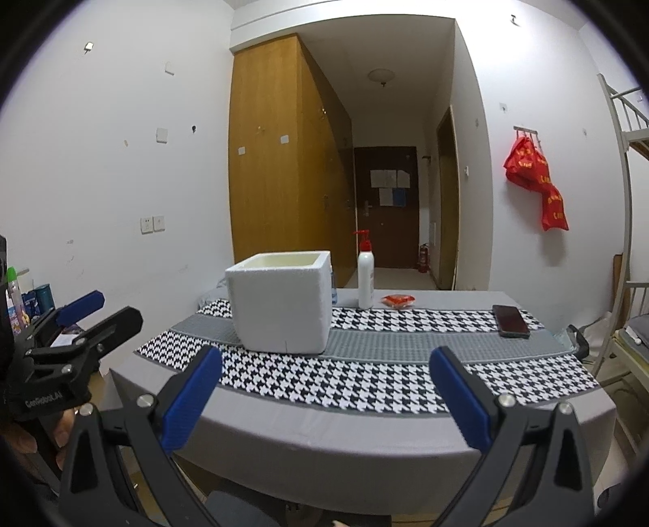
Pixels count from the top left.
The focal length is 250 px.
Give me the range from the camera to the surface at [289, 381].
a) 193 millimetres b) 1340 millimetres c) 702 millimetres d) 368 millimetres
d
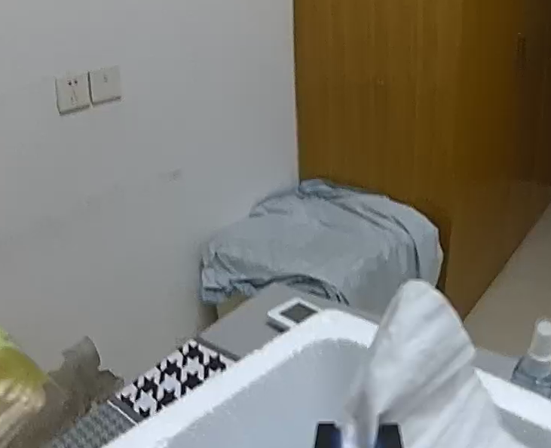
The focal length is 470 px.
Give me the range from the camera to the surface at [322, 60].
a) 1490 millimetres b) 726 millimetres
a
